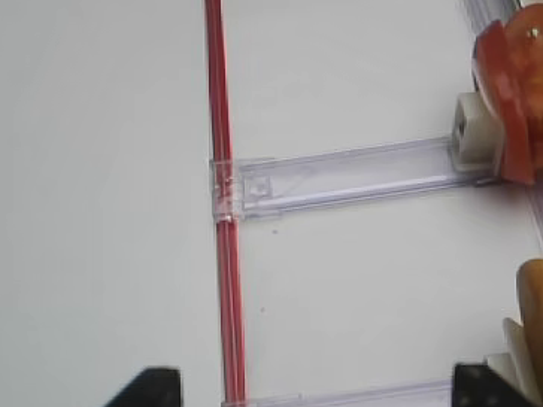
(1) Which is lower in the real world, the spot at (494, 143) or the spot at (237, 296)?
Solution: It's the spot at (237, 296).
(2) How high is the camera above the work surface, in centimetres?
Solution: The camera is at 32.6cm.
